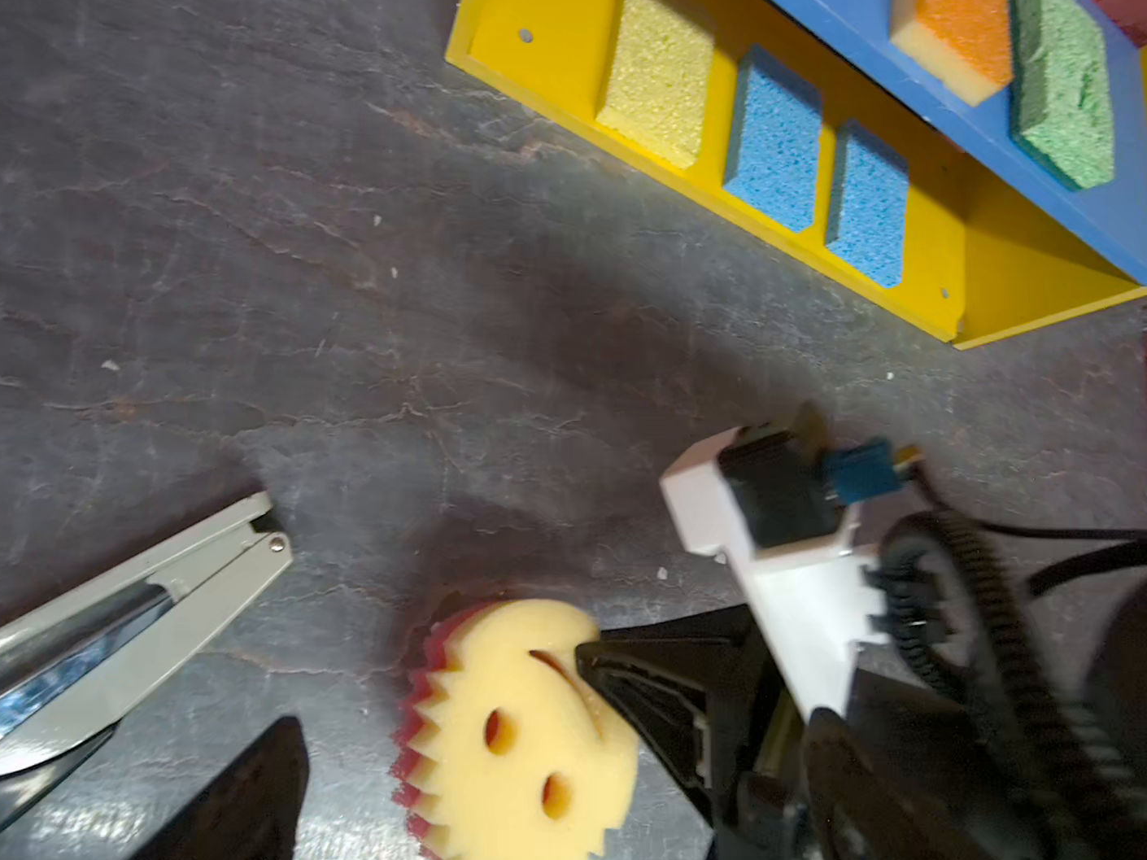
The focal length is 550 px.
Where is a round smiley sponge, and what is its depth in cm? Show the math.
Location: (515, 770)
Edges: (401, 800), (624, 721)
Apparent span = √((624 − 401)² + (800 − 721)²) = 237 px
Physical span ≈ 9.3 cm
Depth = focal length × physical span ÷ apparent span = 550 × 9.3 ÷ 237 = 21.6 cm
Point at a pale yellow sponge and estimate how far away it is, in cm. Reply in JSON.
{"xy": [656, 92], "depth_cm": 37.4}
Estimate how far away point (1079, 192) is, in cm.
35.4
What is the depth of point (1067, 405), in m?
0.592
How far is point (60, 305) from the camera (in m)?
0.243
